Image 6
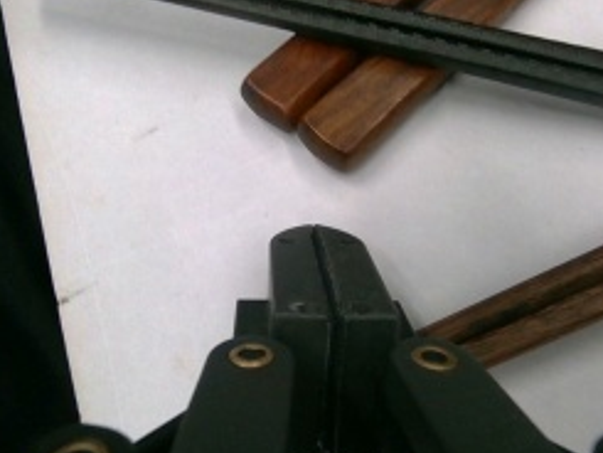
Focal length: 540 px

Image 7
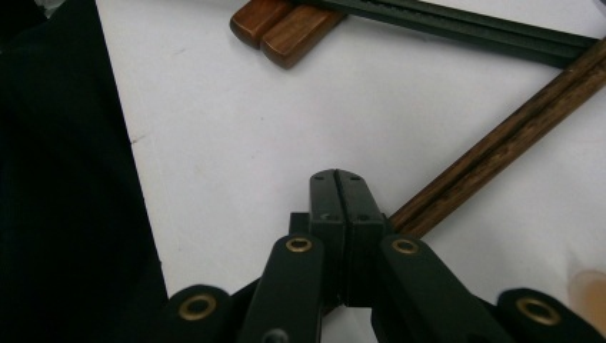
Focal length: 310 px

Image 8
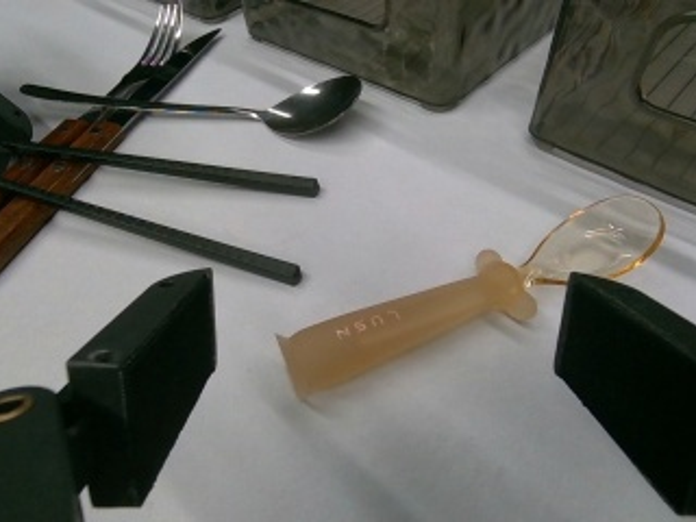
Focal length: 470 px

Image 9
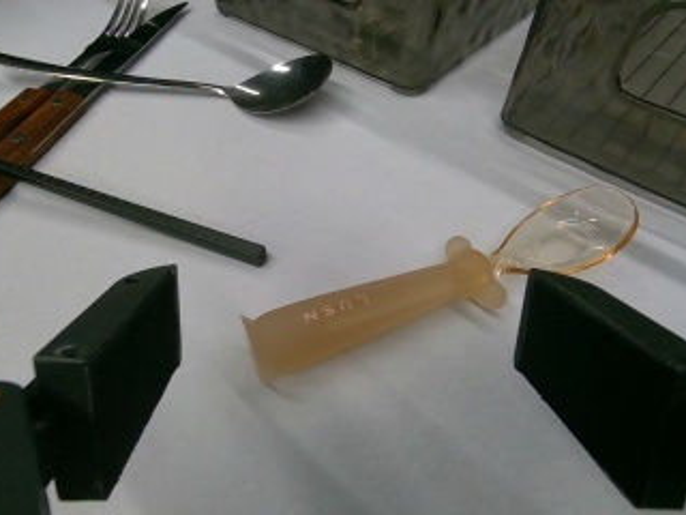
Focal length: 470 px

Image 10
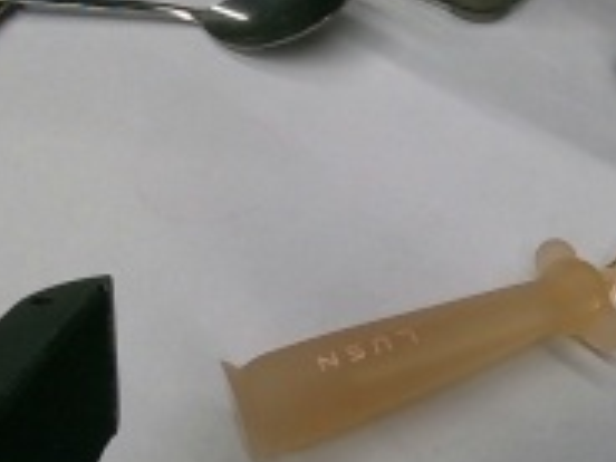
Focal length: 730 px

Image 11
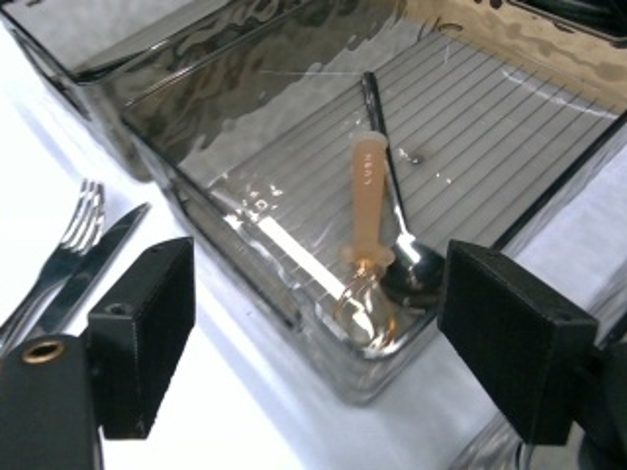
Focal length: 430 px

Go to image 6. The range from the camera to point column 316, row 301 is 76 mm.
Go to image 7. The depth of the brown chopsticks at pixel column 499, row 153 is 107 mm.
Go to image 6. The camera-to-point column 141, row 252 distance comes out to 118 mm.
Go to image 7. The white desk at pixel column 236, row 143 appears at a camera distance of 122 mm.
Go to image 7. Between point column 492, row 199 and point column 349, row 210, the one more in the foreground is point column 349, row 210.
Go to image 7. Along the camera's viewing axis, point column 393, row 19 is 123 mm out.
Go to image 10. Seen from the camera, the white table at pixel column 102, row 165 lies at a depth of 190 mm.
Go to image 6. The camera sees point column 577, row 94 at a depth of 116 mm.
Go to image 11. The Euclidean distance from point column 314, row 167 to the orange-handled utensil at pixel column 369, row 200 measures 45 mm.
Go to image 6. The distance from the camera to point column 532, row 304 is 106 mm.
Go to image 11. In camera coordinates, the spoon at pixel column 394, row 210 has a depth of 240 mm.
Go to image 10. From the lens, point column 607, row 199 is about 171 mm away.
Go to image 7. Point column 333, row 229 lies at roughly 72 mm from the camera.
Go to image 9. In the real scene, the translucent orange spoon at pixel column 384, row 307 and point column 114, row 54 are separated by 209 mm, point to point.
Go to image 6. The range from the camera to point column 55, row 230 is 122 mm.
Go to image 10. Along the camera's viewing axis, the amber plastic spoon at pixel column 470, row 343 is 137 mm out.
